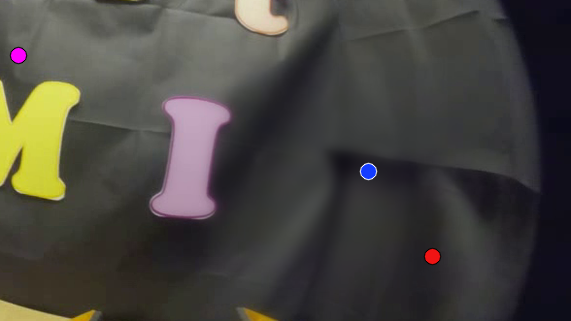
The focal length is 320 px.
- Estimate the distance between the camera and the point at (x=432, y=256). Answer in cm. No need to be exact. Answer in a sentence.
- From the lens, the point at (x=432, y=256) is about 70 cm away.
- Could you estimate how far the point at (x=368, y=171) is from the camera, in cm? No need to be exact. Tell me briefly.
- The point at (x=368, y=171) sits 91 cm from the camera.
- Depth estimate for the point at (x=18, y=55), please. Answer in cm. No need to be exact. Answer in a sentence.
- By my estimate, the point at (x=18, y=55) is 56 cm from the camera.
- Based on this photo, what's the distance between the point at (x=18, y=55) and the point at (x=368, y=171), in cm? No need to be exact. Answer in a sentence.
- The actual distance between the point at (x=18, y=55) and the point at (x=368, y=171) is close to 100 cm.
